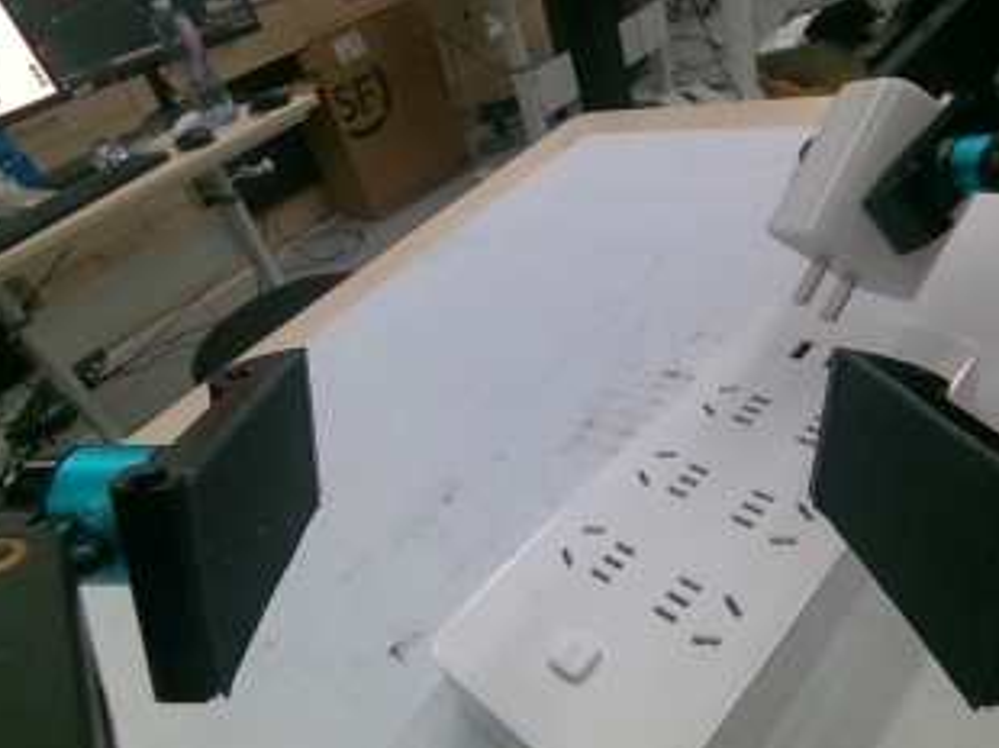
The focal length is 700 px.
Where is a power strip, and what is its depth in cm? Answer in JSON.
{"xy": [630, 649], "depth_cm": 20.1}
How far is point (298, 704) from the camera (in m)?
0.253
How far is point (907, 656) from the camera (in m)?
0.207
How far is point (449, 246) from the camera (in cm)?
54.5
